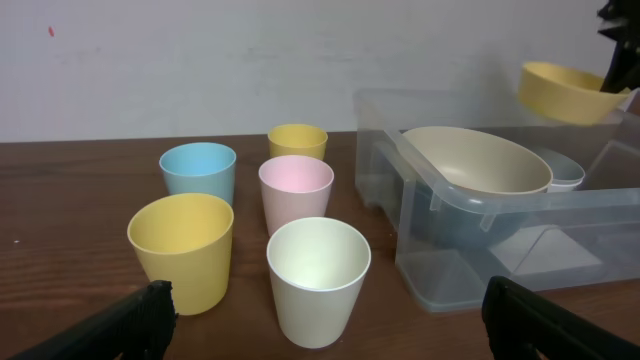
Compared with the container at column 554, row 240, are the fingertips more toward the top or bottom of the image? bottom
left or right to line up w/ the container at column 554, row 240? right
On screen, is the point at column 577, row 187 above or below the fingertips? above
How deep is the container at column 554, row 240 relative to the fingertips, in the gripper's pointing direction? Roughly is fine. 15 cm
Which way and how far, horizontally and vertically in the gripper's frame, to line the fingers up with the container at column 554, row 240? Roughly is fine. right: 20 cm and down: 9 cm
